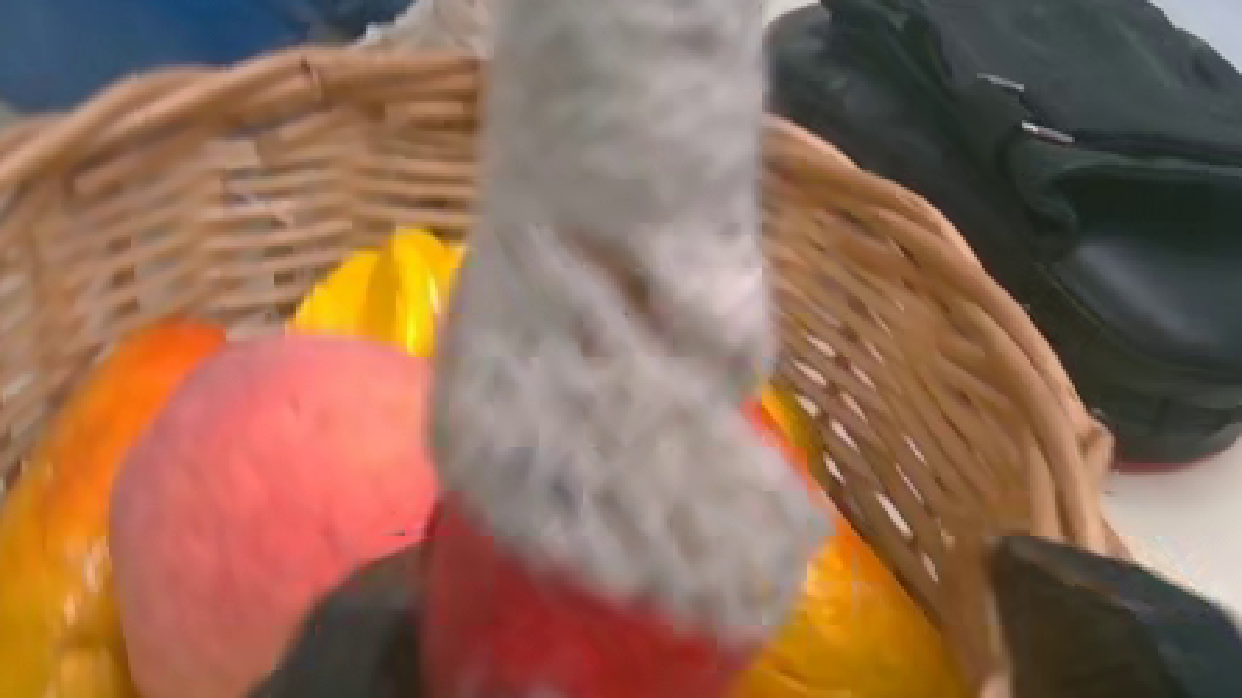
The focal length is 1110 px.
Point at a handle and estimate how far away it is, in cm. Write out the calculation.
Position in the image: (590, 467)
Edge pixels: (437, 370), (758, 384)
Size in the image = √((758 − 437)² + (384 − 370)²) = 321 px
Actual size ≈ 1.8 cm
Distance = focal length × actual size / size in the image = 1110 × 1.8 / 321 = 6.2 cm
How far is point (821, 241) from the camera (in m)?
0.243
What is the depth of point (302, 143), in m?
0.240
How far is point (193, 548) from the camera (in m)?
0.145
